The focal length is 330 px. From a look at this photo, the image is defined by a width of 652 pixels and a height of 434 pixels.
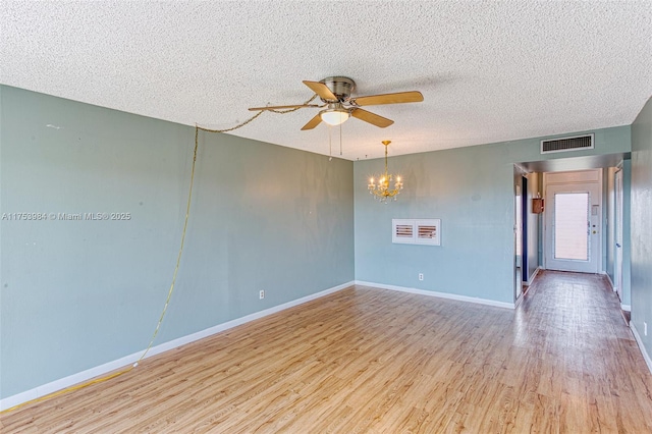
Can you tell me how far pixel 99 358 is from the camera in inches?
122

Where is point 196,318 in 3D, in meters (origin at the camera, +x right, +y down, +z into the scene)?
(-1.54, 1.20, 3.89)

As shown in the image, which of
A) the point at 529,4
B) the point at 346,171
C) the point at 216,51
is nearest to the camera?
the point at 529,4

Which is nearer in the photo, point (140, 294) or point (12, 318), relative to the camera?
point (12, 318)

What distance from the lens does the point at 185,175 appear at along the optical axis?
12.5 feet

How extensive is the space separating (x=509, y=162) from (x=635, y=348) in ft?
8.82

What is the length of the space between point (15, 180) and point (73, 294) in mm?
1063

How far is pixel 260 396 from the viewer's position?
2.71m

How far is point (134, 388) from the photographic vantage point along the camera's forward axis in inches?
112

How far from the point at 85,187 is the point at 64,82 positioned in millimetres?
934

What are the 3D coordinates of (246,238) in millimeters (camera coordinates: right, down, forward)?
(-1090, 298, 4484)

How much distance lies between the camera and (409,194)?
5965 millimetres

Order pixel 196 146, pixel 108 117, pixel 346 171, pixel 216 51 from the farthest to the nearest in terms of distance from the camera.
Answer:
1. pixel 346 171
2. pixel 196 146
3. pixel 108 117
4. pixel 216 51

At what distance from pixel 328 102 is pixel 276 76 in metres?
0.44

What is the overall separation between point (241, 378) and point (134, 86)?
2.68 meters

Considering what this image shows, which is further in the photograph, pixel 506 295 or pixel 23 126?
pixel 506 295

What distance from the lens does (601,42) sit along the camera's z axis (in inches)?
78.9

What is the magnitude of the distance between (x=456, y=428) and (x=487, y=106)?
111 inches

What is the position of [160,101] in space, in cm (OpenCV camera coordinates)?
(-153, -107, 304)

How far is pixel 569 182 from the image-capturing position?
7703 mm

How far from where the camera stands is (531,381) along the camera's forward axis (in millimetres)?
2875

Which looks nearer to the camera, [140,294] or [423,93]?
[423,93]

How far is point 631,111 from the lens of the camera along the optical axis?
346cm
